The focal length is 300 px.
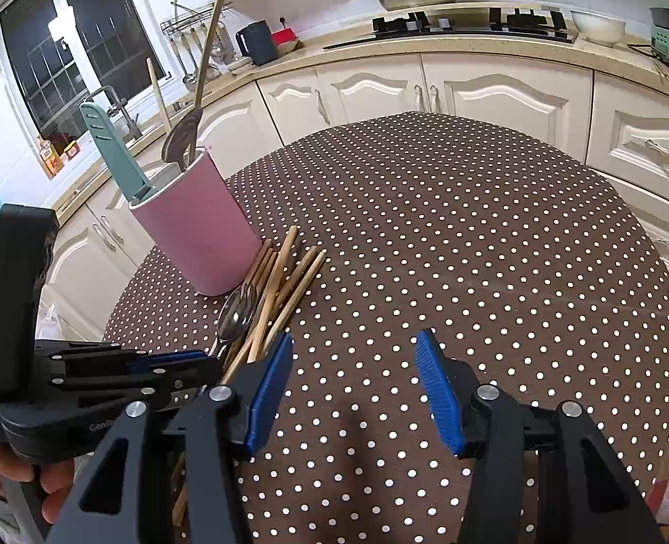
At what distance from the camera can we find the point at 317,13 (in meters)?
1.136

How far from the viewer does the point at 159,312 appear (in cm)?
26.9

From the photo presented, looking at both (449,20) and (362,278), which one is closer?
(362,278)

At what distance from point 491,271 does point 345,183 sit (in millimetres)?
184

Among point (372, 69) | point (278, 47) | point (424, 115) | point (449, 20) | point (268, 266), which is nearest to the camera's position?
point (268, 266)

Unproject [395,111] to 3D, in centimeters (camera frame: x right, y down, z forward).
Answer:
(16.3, -44.2, 72.6)

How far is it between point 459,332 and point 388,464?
0.284ft

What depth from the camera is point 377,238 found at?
0.239 m

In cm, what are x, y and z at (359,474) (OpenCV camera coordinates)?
(1.1, 10.5, 12.9)

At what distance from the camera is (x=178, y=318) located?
25.4cm

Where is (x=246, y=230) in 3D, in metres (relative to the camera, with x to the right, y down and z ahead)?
(-0.075, -0.034, 0.244)

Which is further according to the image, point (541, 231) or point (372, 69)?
point (372, 69)

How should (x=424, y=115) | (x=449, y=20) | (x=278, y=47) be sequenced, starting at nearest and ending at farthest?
(x=424, y=115) < (x=449, y=20) < (x=278, y=47)

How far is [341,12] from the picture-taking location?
1059 millimetres

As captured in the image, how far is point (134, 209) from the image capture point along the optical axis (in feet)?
0.609

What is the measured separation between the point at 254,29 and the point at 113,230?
1062mm

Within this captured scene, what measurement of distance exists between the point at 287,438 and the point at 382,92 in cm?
82.1

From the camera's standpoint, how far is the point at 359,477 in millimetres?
127

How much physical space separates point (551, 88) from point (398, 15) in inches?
21.17

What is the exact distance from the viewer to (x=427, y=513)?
104 millimetres

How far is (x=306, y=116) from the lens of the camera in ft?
3.294

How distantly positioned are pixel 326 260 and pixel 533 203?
0.185 m

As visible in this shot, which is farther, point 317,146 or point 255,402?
point 317,146
